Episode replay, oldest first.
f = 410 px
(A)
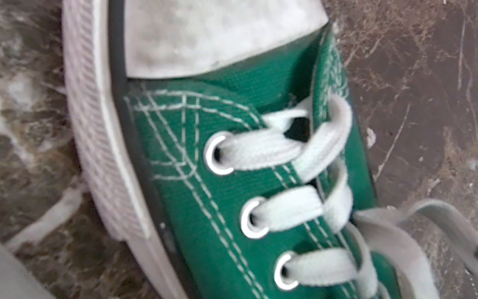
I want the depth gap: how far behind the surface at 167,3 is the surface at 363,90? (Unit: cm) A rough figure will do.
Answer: Roughly 10 centimetres.
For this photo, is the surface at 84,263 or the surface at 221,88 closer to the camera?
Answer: The surface at 221,88.
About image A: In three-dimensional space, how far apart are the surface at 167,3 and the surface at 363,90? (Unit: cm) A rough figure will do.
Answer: Roughly 12 centimetres.
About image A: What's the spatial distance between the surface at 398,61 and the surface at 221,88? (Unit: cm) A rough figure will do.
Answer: Roughly 14 centimetres.
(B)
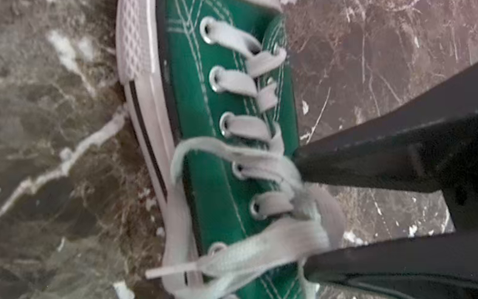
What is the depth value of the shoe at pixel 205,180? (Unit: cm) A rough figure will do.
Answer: Roughly 15 centimetres.
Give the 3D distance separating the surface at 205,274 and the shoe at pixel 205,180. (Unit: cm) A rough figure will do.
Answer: Roughly 3 centimetres.
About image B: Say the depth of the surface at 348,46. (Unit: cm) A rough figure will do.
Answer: Roughly 32 centimetres.
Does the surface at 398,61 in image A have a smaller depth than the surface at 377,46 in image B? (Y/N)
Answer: Y.
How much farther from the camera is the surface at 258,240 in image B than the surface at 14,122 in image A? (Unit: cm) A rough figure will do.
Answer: 3 centimetres.
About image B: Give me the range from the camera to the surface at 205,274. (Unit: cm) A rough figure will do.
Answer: Roughly 14 centimetres.
